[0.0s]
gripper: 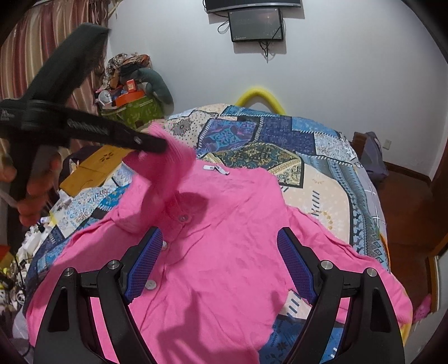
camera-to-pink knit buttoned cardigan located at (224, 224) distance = 25.3 centimeters
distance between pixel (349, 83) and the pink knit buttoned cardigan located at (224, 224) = 146.0 centimeters
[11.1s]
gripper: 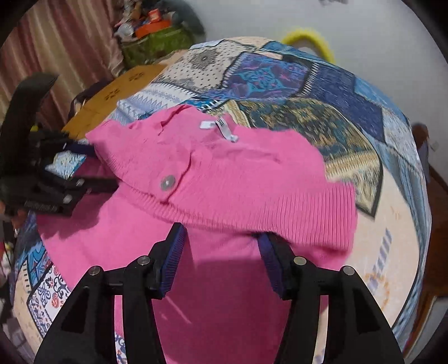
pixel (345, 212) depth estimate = 9.9 centimeters
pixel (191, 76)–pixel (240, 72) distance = 15.4 centimeters
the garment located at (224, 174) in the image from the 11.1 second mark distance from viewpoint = 14.6 centimeters
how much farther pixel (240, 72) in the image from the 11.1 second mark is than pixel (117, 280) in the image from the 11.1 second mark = 30.1 centimeters
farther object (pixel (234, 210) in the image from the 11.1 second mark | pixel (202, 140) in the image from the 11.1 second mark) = pixel (202, 140) in the image from the 11.1 second mark
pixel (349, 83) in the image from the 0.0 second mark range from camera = 87.5 centimeters
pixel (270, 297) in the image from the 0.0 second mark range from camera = 17.1 centimeters
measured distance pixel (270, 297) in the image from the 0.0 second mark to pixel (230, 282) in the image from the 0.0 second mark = 5.4 centimeters
